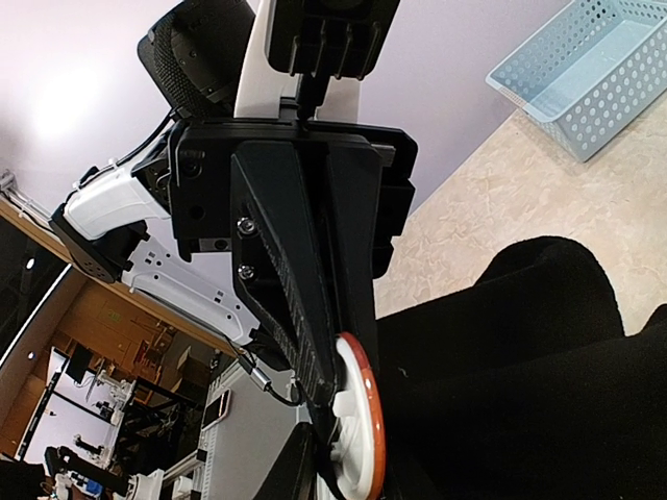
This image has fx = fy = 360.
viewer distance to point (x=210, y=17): 0.140 meters
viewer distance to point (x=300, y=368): 0.091 meters
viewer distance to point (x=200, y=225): 0.133 meters
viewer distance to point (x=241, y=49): 0.154 meters
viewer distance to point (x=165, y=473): 0.807 meters
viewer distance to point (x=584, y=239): 0.301 meters
